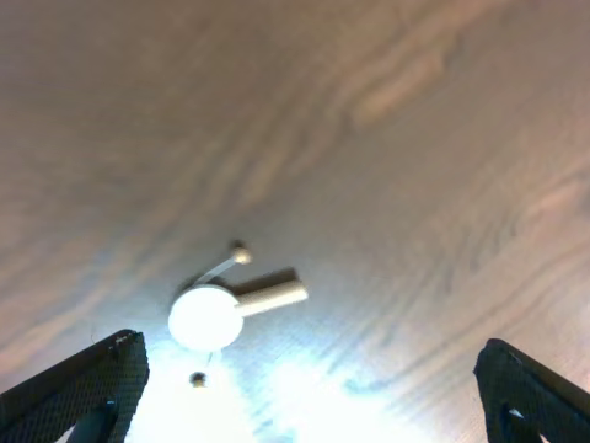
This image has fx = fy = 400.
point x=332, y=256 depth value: 33.1cm
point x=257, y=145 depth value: 30.1cm
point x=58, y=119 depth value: 26.4cm
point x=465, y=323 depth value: 38.0cm
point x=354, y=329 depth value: 34.7cm
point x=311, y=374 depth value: 34.3cm
